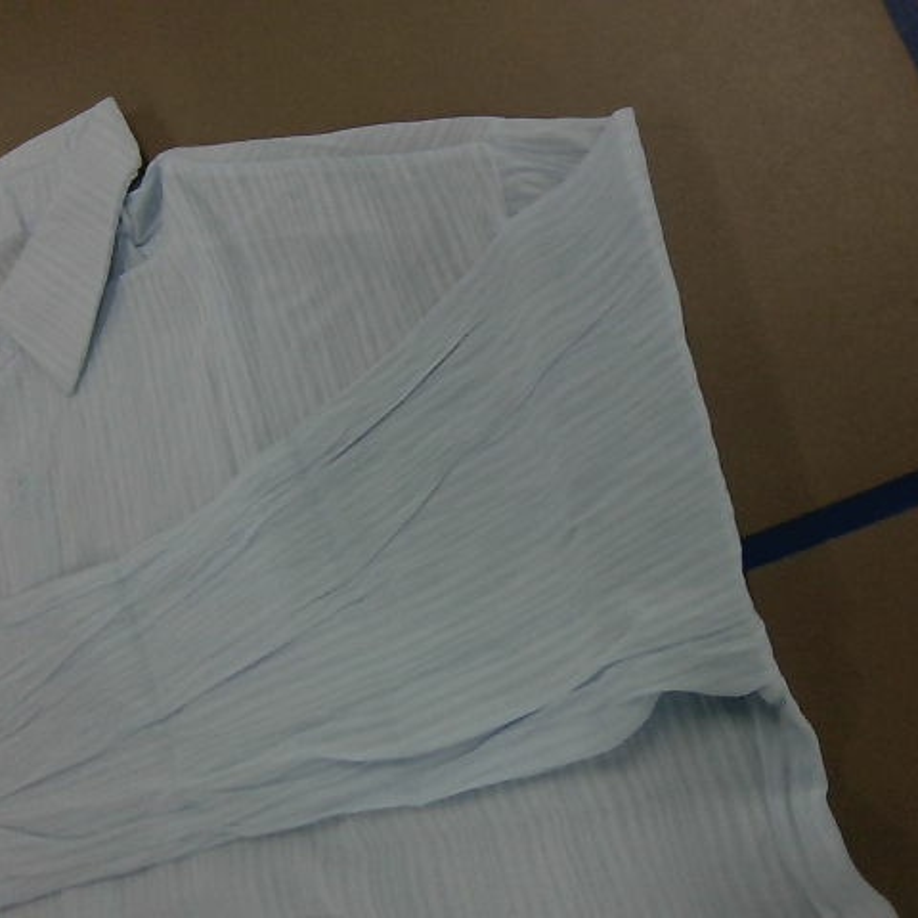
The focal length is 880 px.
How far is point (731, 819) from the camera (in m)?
0.264
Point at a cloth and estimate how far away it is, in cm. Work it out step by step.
Position in the image: (358, 530)
Edge pixels: (258, 143), (367, 809)
Apparent size = √((367 − 258)² + (809 − 143)²) = 675 px
Actual size ≈ 26.0 cm
Distance from the camera = focal length × actual size ÷ apparent size = 880 × 26.0 ÷ 675 = 33.9 cm
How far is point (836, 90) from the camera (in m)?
0.285
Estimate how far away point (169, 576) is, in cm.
34.4
